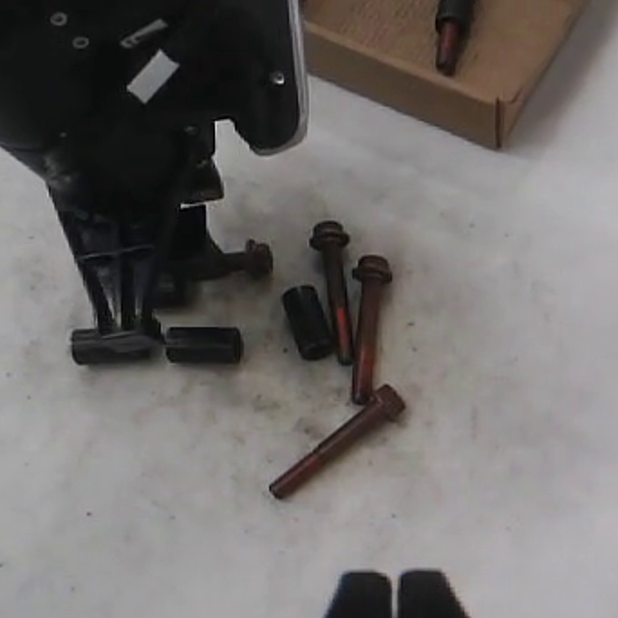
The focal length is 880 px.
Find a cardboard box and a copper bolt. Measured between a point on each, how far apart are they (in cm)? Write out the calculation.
Cardboard box: at (523, 26), depth ~ 49.3 cm
Copper bolt: at (385, 405), depth ~ 41.1 cm
Gap across the image ~ 22.1 cm
Depth gap = 49.3 - 41.1 = 8.2 cm
Straight-line distance = sqrt(gap across the image**2 + depth gap**2) = sqrt(22.1**2 + 8.2**2) = 23.6 cm
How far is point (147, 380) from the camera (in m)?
0.440
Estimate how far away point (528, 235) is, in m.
0.450
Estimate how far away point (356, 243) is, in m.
0.457
